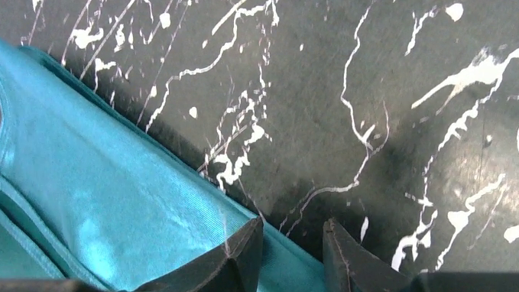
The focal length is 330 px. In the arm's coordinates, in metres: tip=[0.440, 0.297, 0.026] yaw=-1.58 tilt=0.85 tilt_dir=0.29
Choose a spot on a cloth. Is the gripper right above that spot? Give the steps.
Cloth: at (105, 213)
Going straight down, the gripper lands at: (297, 222)
Offset right in the picture ~ -0.111 m
Offset up in the picture ~ 0.001 m
Picture right, in the arm's axes = (cos(yaw), sin(yaw)) = (cos(-1.58), sin(-1.58)) = (-0.009, -1.000)
Picture up, in the arm's axes = (-sin(yaw), cos(yaw)) = (1.000, -0.009)
Move = offset right * picture right + offset up * picture up = -0.111 * (-0.009, -1.000) + 0.001 * (1.000, -0.009) = (0.002, 0.111) m
Goal = tip + move = (0.440, 0.297) + (0.002, 0.111) = (0.442, 0.408) m
Distance to move = sqrt(0.002**2 + 0.111**2) = 0.111 m
Lined up (within 0.02 m)? 0.111 >= 0.02, so no
